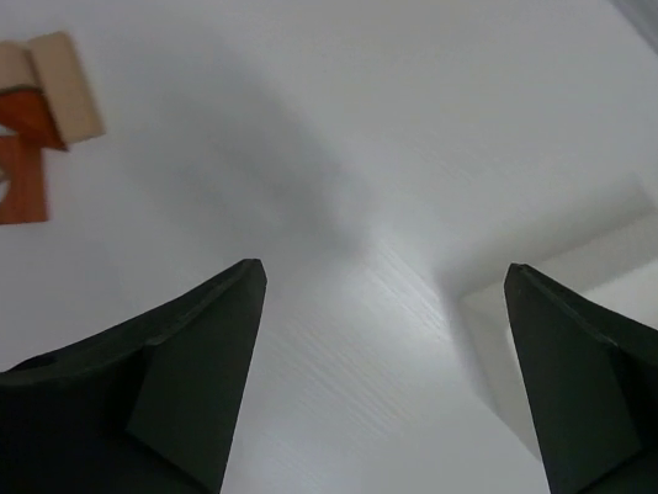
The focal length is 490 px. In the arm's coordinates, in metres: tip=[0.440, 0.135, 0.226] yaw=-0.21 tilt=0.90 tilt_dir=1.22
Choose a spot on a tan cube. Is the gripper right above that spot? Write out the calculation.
Tan cube: at (53, 53)
Where the gripper would land: (331, 243)
Offset right in the picture ≈ -0.196 m
Offset up in the picture ≈ 0.138 m
Picture right, in the arm's axes = (cos(yaw), sin(yaw)) = (cos(-0.21), sin(-0.21)) = (0.978, -0.208)
Picture up, in the arm's axes = (-sin(yaw), cos(yaw)) = (0.208, 0.978)
Move = offset right · picture right + offset up · picture up = -0.196 · (0.978, -0.208) + 0.138 · (0.208, 0.978) = (-0.163, 0.176) m
Goal = tip + move = (0.440, 0.135) + (-0.163, 0.176) = (0.277, 0.311) m
Length of the move = √((-0.163)² + 0.176²) = 0.240 m
Lined up (within 0.02 m)? 0.240 ≥ 0.02, so no
